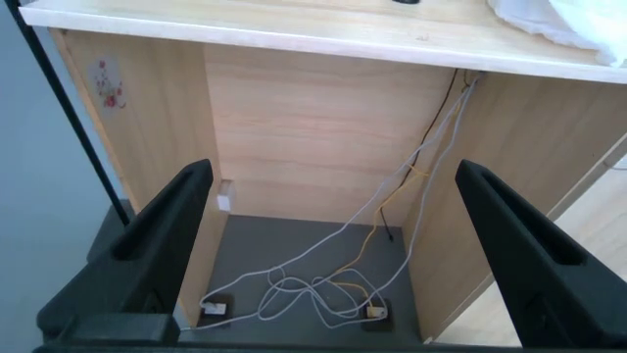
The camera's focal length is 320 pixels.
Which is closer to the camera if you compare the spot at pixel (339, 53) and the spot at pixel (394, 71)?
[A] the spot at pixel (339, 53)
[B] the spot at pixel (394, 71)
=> [A]
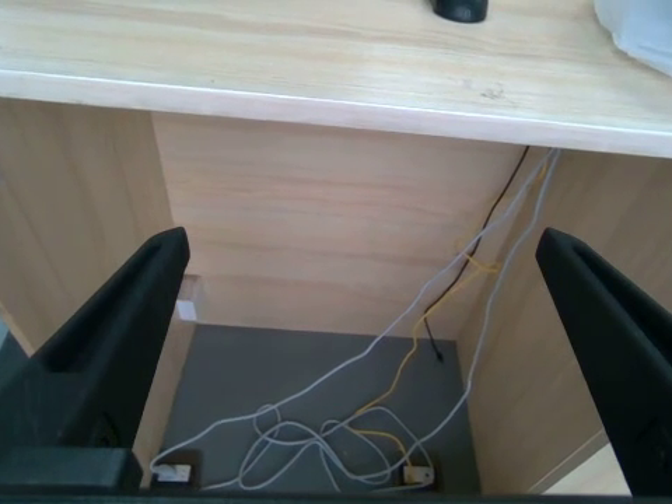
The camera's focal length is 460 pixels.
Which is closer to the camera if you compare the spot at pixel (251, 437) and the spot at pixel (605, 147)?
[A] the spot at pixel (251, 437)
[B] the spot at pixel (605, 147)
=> [B]
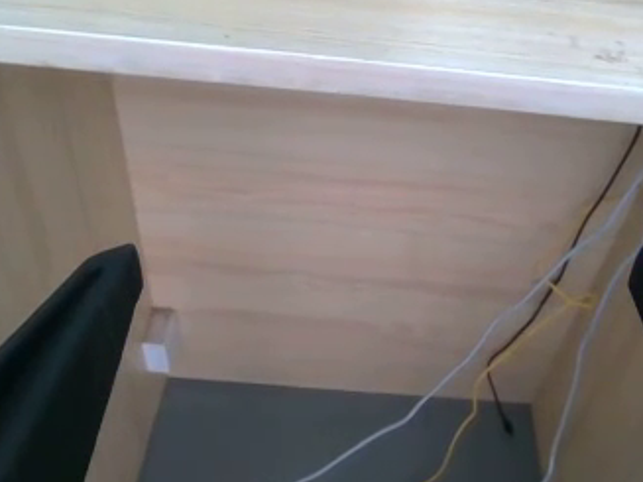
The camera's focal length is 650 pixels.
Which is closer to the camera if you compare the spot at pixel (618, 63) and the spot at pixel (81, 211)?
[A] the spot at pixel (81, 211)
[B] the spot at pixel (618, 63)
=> [B]
